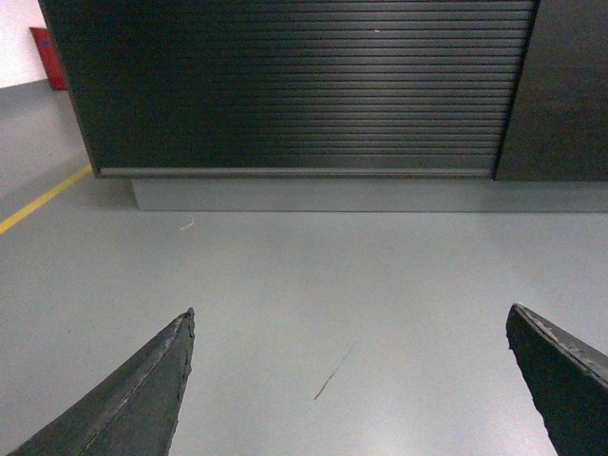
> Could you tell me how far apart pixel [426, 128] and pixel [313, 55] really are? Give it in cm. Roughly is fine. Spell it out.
Thirty-nine centimetres.
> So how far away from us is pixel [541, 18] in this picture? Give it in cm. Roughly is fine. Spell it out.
One hundred centimetres.
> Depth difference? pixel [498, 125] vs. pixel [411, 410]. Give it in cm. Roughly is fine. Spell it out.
Forty-four centimetres.
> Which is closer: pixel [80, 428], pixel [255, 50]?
Pixel [80, 428].
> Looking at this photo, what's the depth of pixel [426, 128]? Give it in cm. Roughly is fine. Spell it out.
One hundred fifteen centimetres.
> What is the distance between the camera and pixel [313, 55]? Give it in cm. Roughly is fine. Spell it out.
One hundred seven centimetres.
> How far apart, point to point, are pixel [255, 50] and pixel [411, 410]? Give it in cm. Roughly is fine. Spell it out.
Ninety-eight centimetres.
